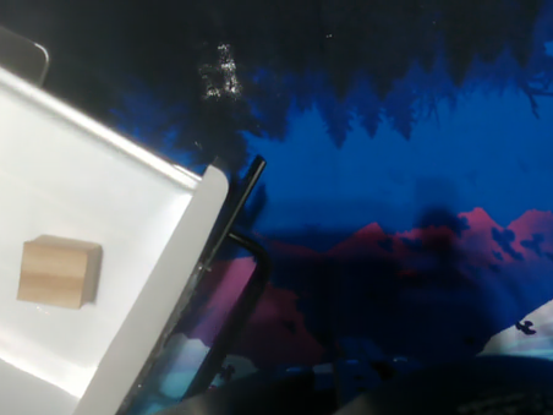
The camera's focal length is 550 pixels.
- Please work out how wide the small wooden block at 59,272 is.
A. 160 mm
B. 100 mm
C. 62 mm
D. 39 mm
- D. 39 mm
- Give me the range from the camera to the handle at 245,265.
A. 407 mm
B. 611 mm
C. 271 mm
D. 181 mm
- A. 407 mm
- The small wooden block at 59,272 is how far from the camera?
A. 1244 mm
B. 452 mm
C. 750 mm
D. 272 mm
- D. 272 mm
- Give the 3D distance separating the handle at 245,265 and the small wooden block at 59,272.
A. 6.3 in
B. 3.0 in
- A. 6.3 in
